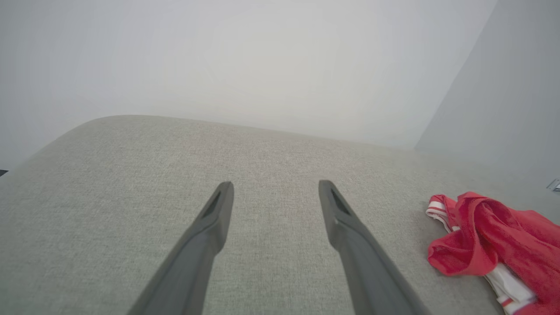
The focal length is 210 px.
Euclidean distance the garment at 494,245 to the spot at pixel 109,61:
81 cm.
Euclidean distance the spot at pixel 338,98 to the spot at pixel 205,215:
63 cm.
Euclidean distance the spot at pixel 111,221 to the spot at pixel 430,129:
87 cm.
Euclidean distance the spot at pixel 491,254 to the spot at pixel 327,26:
56 cm.
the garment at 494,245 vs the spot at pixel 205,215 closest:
The spot at pixel 205,215.
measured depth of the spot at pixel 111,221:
20 cm.
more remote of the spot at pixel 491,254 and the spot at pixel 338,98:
The spot at pixel 338,98.
